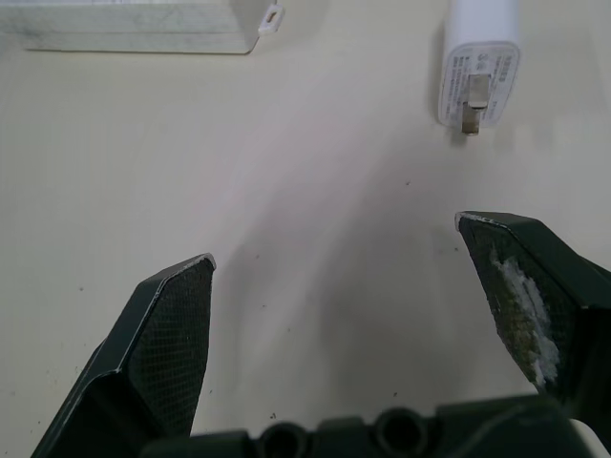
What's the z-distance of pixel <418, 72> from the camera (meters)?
It's roughly 0.152 m from the lens.
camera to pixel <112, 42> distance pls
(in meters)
Estimated at 0.203 m.
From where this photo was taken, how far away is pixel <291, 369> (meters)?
The depth is 0.112 m.
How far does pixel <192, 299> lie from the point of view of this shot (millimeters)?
About 87 mm.
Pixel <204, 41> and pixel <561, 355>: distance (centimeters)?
Roughly 18.8 cm in a straight line.
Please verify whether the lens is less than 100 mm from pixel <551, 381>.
Yes
